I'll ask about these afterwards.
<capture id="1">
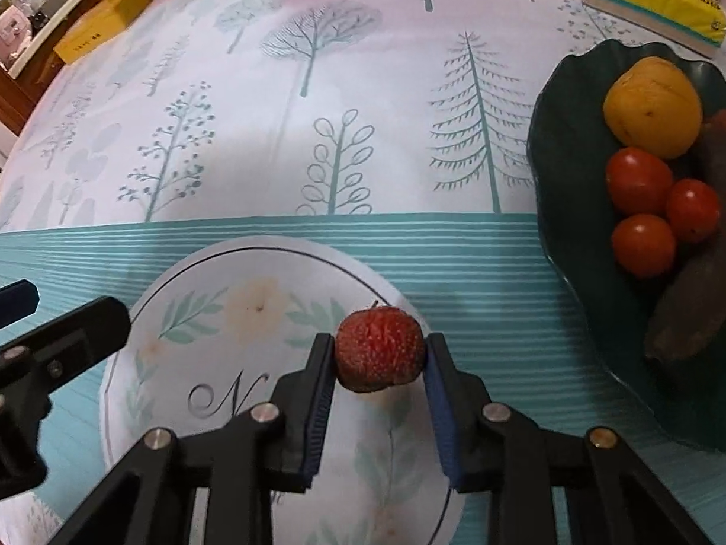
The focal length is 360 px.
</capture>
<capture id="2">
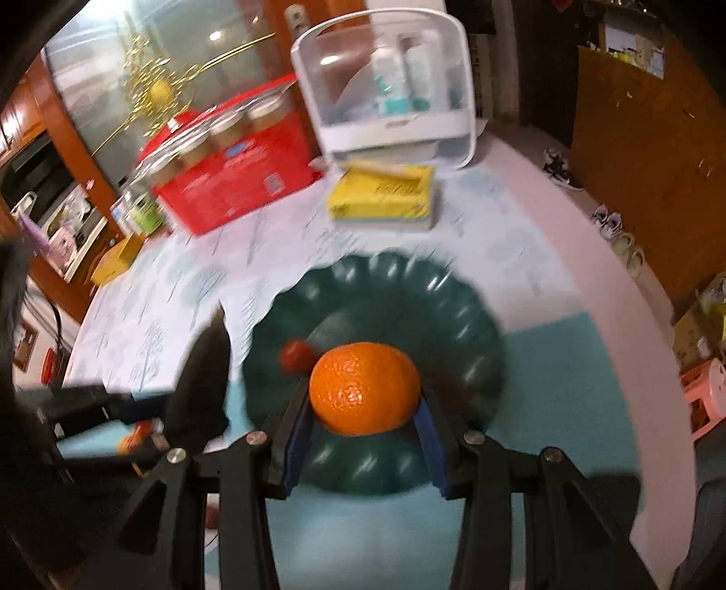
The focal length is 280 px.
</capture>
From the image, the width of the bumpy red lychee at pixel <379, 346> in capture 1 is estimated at 0.028 meters.
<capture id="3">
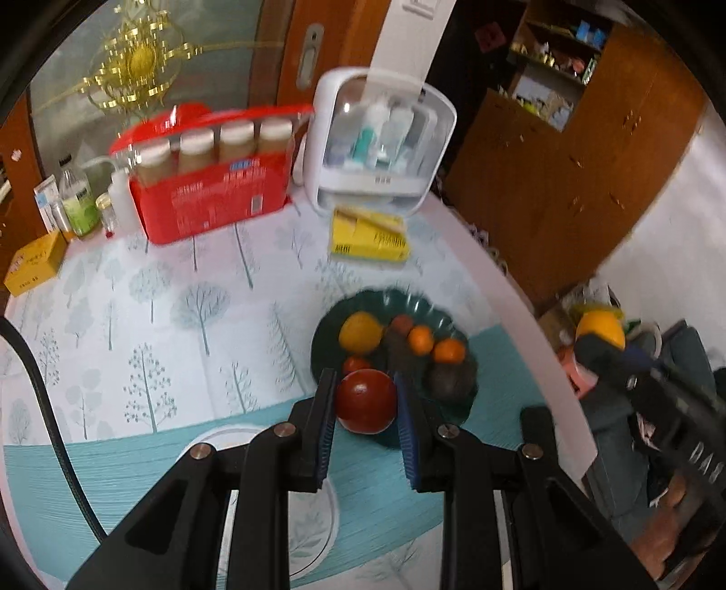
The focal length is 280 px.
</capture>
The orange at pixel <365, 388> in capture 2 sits 0.093 meters from the camera.
